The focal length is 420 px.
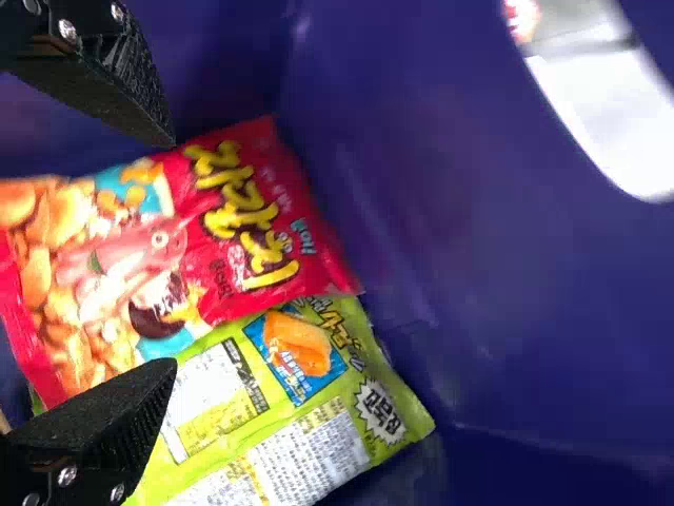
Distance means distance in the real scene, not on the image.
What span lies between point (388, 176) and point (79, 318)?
0.715ft

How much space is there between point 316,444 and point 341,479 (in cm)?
3.2

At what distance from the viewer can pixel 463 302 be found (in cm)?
25.8

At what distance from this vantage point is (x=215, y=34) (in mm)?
273

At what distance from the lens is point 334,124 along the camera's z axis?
0.301 metres

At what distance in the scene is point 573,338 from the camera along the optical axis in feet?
0.673

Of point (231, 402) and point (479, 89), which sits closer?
point (479, 89)

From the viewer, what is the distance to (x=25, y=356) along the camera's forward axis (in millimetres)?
253

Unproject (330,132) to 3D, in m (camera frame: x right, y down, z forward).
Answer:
(-0.009, -0.088, 0.309)

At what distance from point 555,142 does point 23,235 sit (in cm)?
31.2

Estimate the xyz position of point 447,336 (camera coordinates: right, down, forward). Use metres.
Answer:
(0.072, 0.059, 0.284)

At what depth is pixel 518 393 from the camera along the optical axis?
0.250 metres

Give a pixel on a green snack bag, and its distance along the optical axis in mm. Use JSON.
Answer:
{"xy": [326, 422], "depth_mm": 301}

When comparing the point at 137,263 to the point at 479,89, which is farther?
the point at 137,263

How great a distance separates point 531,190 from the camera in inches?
7.73

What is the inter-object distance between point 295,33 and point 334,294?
7.76 inches

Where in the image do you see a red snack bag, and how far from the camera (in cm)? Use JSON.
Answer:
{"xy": [158, 253], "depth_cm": 28.2}

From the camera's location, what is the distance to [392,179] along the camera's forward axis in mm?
270
